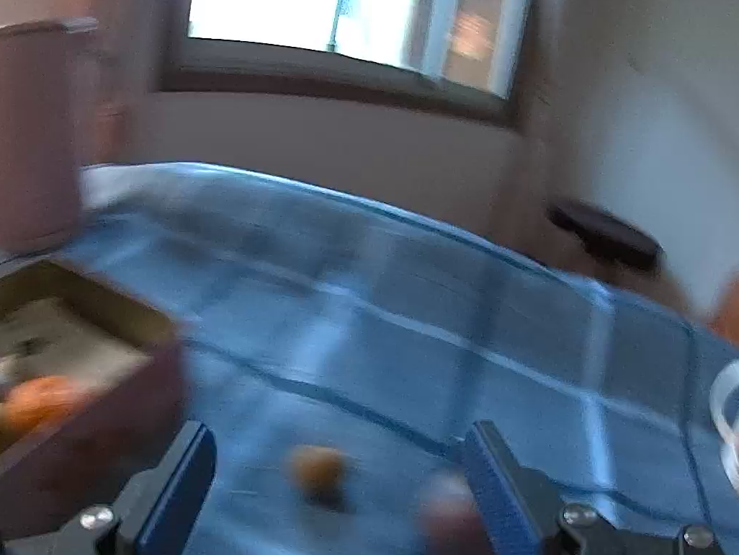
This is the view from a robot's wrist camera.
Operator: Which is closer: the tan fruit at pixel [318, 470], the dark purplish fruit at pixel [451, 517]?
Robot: dark purplish fruit
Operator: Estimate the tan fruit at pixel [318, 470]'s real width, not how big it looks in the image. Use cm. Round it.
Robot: 3
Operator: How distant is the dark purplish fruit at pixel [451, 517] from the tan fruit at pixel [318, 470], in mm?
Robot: 65
